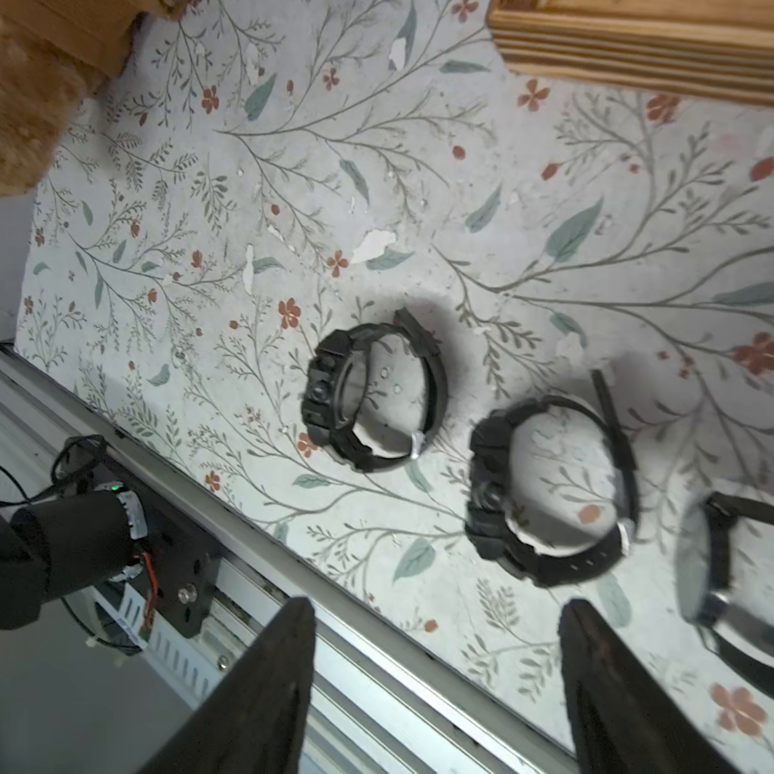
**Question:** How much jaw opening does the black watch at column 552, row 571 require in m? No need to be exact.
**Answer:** Around 0.07 meters

